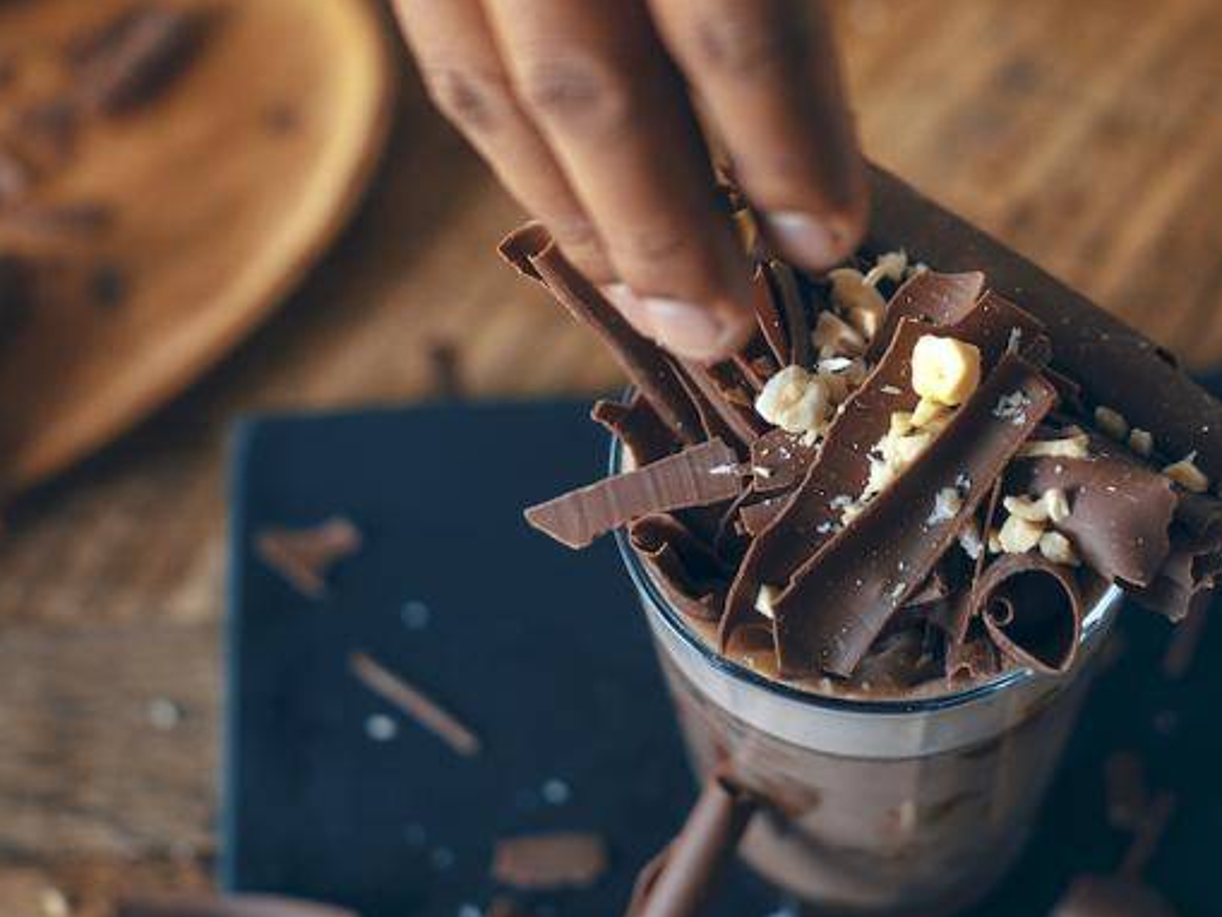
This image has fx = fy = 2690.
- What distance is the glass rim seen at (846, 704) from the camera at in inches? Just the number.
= 16.3
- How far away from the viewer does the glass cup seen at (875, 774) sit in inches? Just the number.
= 17.2
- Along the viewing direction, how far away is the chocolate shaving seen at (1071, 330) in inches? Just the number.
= 17.3
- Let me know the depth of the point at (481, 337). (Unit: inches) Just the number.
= 22.8
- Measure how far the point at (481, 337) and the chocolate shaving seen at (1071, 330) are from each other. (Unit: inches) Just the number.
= 7.2
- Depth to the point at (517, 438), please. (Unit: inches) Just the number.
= 21.9
